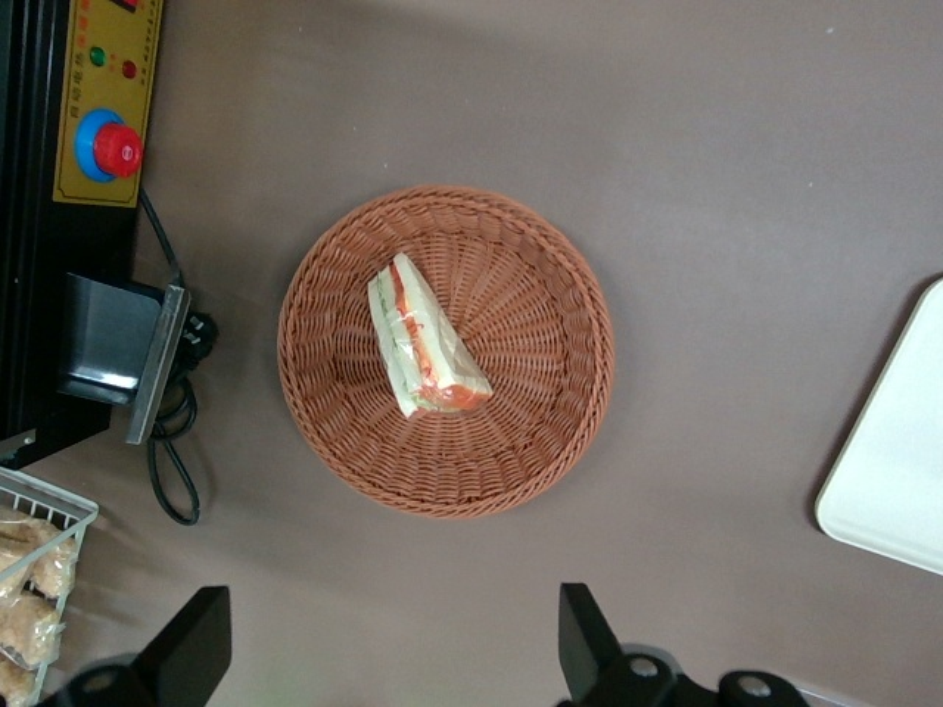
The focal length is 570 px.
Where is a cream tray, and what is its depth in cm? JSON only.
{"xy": [899, 473], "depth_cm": 53.0}
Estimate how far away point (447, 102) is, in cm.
50.8
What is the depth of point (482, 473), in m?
0.546
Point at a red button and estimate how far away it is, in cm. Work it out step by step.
Position in the image: (109, 146)
Edges: (117, 124), (117, 177)
Apparent size = 177 − 124 = 53 px
Physical size ≈ 4.3 cm
Distance = focal length × physical size ÷ apparent size = 570 × 4.3 ÷ 53 = 46.2 cm
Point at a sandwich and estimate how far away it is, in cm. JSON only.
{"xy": [422, 342], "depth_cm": 44.6}
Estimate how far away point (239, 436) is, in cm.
59.4
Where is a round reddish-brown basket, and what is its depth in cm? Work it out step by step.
Position in the image: (531, 324)
Edges: (277, 352), (612, 352)
Apparent size = 612 − 277 = 335 px
Physical size ≈ 29.4 cm
Distance = focal length × physical size ÷ apparent size = 570 × 29.4 ÷ 335 = 50.0 cm
